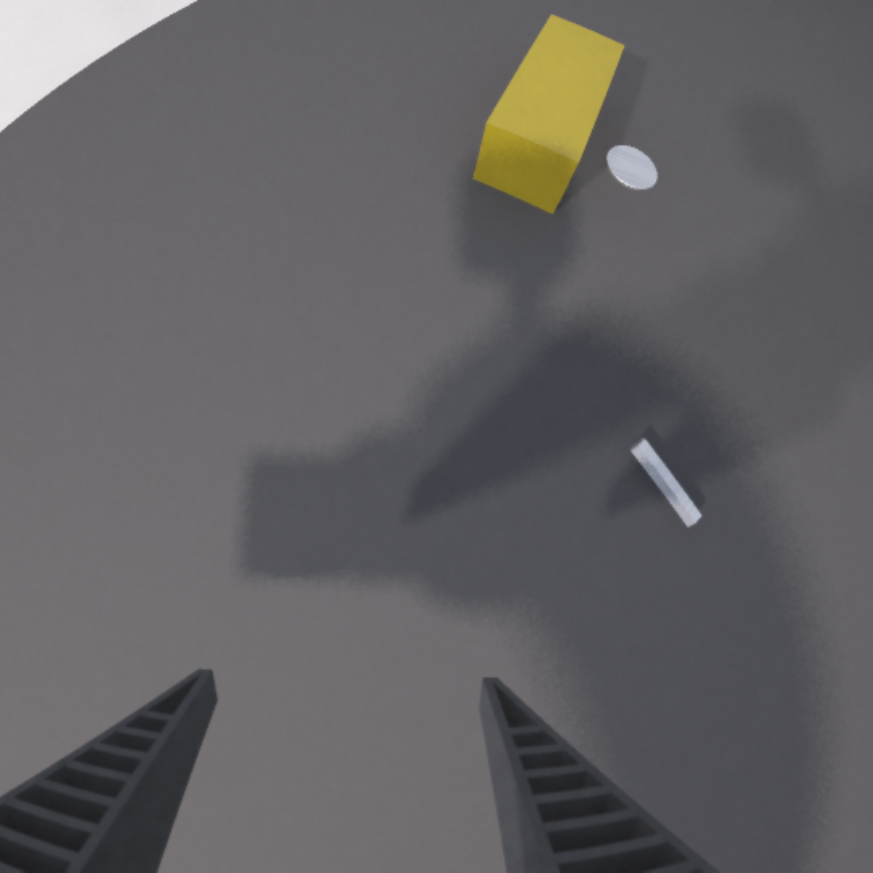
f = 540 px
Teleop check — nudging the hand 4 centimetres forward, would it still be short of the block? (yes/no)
yes
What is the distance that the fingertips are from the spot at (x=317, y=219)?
That's about 16.8 centimetres.
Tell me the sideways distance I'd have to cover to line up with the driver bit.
My estimate is 10.8 centimetres right.
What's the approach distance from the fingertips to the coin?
Something like 12.0 centimetres.
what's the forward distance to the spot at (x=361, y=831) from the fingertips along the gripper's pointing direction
I'd say 2.4 centimetres.
